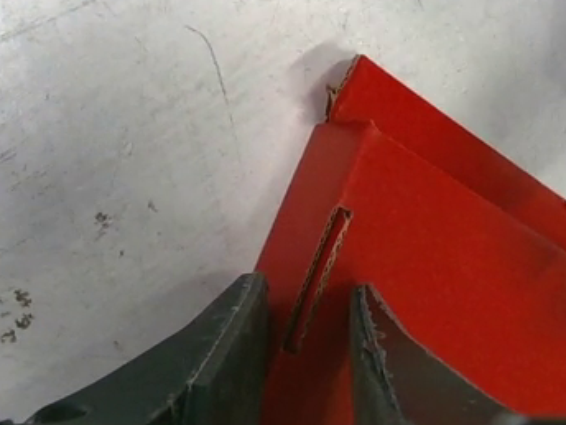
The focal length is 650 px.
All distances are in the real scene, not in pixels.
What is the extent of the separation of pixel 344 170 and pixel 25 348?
3.20 inches

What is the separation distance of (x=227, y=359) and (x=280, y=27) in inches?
3.92

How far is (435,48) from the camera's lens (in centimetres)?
19.2

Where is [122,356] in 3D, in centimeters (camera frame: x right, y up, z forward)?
(-3.7, -3.3, 15.2)

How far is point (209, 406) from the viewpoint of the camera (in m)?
0.082

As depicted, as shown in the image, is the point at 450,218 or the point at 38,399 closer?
the point at 38,399

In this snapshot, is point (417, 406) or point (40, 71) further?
point (40, 71)

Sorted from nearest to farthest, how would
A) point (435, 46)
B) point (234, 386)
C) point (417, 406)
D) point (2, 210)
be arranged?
point (417, 406) → point (234, 386) → point (2, 210) → point (435, 46)

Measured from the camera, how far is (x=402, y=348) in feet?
0.326

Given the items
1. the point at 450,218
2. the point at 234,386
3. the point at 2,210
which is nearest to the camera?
the point at 234,386

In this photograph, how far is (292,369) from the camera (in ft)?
0.486

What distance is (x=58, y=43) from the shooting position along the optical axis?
14.3 cm

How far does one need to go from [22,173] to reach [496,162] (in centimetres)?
13.5

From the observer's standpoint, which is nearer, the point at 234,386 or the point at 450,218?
the point at 234,386

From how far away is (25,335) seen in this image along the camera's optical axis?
0.143 m

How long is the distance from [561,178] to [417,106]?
73 mm

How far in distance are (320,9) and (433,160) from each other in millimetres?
55

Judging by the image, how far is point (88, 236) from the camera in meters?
0.148

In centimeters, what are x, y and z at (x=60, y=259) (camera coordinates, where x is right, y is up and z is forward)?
(-4.9, -1.0, 14.5)

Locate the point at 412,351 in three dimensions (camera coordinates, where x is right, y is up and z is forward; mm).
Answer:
(20, -21, 98)

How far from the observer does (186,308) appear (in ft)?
0.522

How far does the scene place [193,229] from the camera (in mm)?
159
